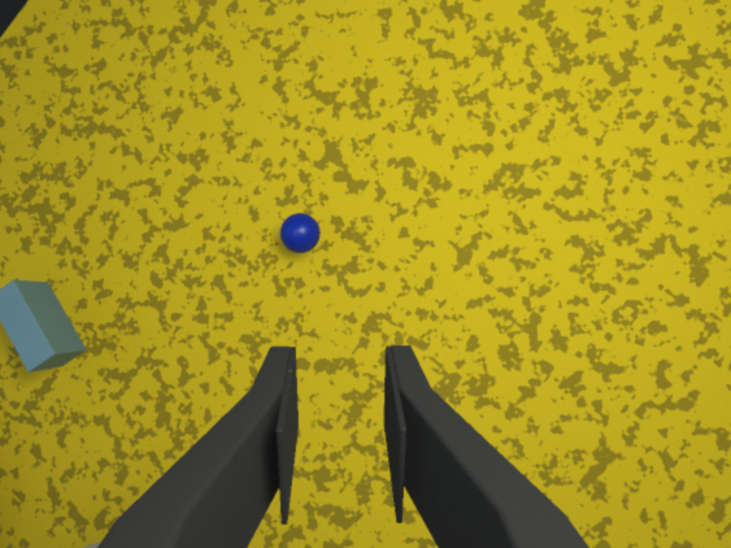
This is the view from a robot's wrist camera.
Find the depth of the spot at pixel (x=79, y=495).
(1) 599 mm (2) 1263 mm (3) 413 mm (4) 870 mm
(3) 413 mm
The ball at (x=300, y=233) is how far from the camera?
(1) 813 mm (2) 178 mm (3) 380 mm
(3) 380 mm
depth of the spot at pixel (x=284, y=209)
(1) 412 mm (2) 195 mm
(1) 412 mm
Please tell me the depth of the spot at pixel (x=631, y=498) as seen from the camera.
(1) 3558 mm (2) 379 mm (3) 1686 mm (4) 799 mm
(2) 379 mm
